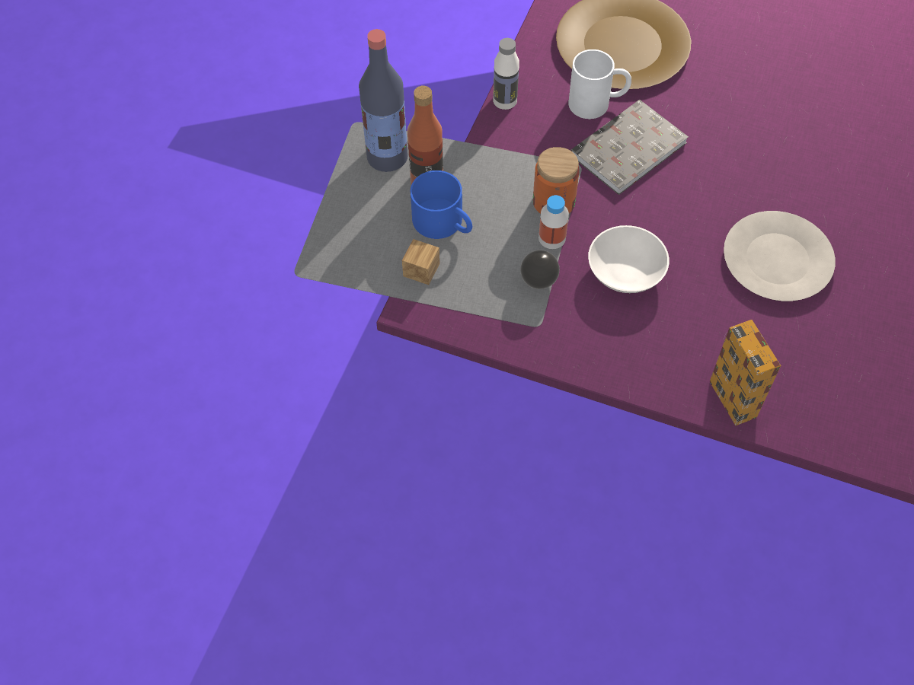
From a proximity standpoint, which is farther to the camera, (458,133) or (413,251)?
(458,133)

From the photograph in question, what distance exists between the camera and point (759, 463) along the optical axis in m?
2.795

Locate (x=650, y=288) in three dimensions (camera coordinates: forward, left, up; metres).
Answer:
(1.961, -0.325, 0.092)

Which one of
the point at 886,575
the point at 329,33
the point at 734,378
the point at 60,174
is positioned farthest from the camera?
the point at 329,33

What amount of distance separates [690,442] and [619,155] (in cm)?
94.4

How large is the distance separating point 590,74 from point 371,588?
1236 millimetres

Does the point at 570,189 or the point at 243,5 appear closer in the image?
the point at 570,189

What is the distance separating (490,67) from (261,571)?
1.654 metres

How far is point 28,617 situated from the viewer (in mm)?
2614

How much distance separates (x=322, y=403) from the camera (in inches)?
113.66

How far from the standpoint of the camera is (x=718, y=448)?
2816mm

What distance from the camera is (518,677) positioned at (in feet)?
8.328

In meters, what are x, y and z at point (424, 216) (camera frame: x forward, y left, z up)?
(2.012, 0.056, 0.217)

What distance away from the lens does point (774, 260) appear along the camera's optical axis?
2028 mm

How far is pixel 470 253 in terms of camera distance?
80.49 inches

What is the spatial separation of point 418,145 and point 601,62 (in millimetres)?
416

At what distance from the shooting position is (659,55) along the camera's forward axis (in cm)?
227.9
